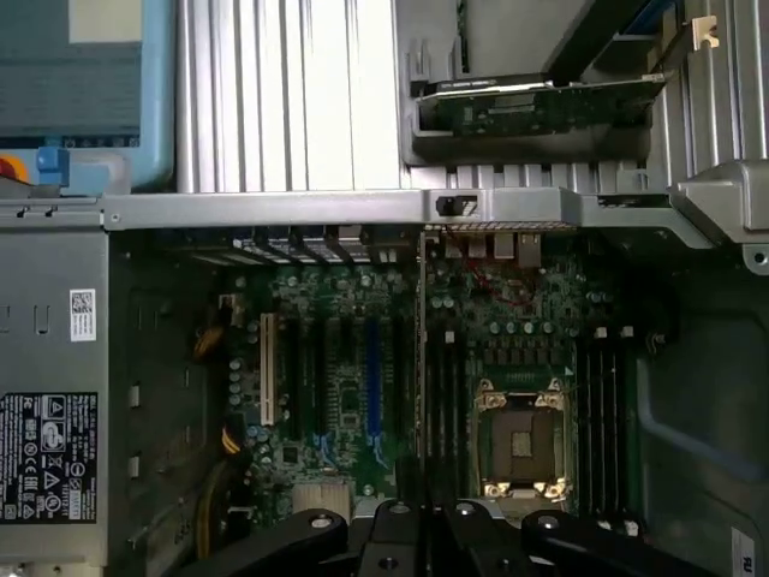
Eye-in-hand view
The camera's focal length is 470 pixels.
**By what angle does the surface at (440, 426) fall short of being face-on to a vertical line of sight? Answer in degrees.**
0 degrees

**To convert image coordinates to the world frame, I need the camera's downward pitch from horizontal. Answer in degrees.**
83 degrees

